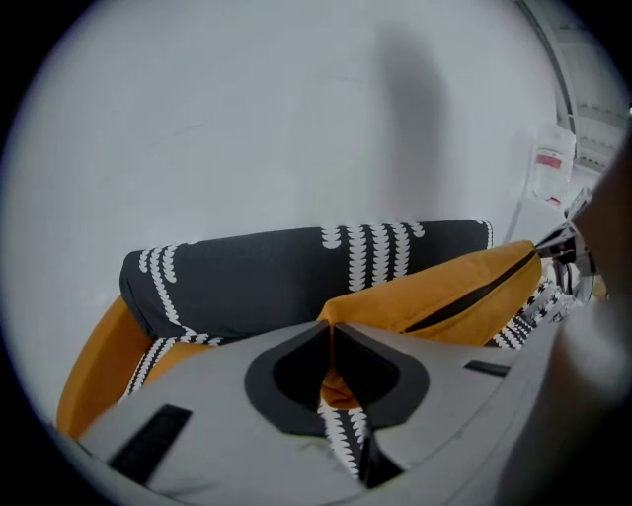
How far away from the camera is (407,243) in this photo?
382 mm

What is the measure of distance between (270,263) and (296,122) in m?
0.314

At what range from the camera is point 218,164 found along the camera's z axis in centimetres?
26.5

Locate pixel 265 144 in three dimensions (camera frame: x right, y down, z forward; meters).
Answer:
(-0.120, -0.221, 0.265)

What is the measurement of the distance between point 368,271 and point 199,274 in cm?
43.1

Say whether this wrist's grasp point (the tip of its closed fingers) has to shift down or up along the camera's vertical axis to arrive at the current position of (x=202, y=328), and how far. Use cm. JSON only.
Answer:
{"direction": "down", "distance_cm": 18.5}

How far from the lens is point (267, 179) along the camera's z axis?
30.3 cm

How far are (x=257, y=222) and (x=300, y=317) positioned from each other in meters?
0.269

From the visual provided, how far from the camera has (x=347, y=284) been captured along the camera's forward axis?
37.2 cm

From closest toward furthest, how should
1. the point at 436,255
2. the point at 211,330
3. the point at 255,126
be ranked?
the point at 255,126 < the point at 211,330 < the point at 436,255

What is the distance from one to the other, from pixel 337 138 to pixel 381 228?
245 mm

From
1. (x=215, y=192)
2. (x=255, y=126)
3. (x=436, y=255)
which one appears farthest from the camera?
(x=436, y=255)

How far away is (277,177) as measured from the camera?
0.305 meters

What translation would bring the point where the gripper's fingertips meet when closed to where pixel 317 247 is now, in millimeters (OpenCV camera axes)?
(-19, -57, 236)

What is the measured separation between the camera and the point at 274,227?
0.357 metres

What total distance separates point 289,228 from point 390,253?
10.66 inches

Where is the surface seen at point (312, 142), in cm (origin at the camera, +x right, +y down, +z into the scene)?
(-2.1, -22.7, 27.8)

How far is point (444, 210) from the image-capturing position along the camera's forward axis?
0.407 m

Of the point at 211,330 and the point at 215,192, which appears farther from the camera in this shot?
the point at 211,330

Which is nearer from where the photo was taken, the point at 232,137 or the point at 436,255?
the point at 232,137

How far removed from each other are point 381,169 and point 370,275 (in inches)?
10.61

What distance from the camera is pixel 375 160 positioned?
1.025 feet

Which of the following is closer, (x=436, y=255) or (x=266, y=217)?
(x=266, y=217)

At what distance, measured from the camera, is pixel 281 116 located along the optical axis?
240mm

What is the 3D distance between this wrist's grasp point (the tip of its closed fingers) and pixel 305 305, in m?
0.276

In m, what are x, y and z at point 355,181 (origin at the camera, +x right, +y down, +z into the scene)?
(0.081, -0.162, 0.334)

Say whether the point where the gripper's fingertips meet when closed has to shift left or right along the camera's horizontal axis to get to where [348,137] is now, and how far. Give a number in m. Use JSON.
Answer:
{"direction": "right", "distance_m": 0.049}
